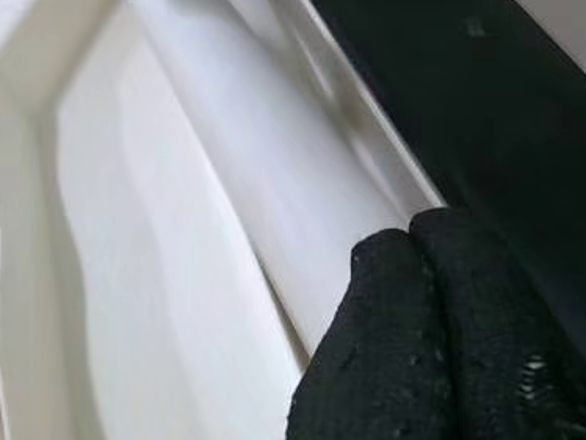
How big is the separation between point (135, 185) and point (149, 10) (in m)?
0.058

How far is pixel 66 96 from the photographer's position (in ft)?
0.820

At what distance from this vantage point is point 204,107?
0.590ft

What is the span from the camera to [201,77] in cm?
18.4

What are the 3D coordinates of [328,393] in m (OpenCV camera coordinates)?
(0.003, 0.017, 0.062)

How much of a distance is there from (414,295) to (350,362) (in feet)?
0.039

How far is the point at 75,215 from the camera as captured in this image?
22.1cm

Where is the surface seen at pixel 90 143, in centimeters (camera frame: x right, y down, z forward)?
(-7.2, -2.8, 23.8)

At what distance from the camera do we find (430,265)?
8.1 centimetres

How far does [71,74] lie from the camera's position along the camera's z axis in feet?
0.852

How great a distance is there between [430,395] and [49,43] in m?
0.250

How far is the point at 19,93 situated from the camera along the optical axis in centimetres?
25.2

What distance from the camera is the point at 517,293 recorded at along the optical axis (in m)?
0.068

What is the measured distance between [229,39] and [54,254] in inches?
3.47

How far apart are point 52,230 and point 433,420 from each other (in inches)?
7.30

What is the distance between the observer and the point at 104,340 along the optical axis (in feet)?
0.627

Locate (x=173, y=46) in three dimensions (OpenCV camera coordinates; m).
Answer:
(-0.036, -0.053, 0.198)
